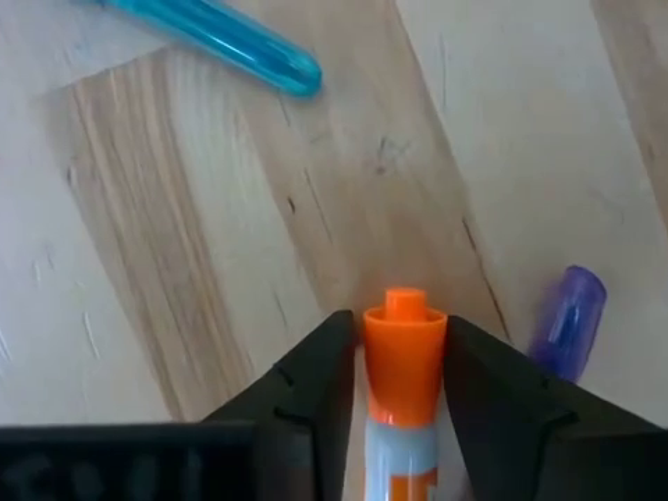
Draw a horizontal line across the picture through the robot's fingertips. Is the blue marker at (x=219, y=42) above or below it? above
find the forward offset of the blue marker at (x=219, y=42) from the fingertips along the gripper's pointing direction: about 1.1 cm
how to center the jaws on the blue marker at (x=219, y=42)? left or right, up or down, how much left by 4.1 cm; up by 6.5 cm
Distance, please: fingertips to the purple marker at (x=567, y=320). about 3.9 cm
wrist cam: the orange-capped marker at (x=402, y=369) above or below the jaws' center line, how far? down by 0.1 cm
